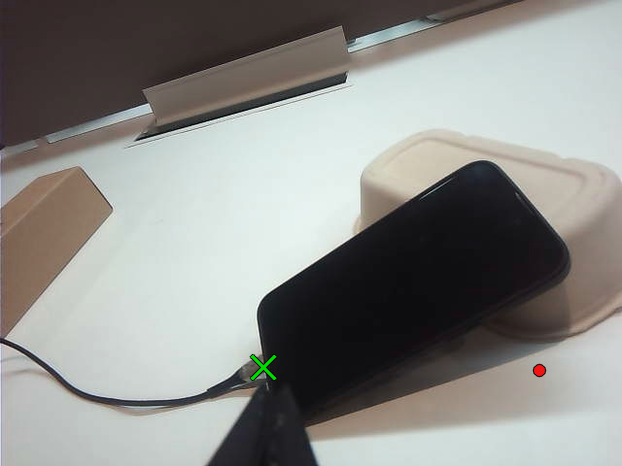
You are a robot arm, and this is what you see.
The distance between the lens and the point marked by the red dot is 21.7 cm.
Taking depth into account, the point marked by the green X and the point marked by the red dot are 15.0 cm apart.
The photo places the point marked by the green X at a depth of 26.6 cm.
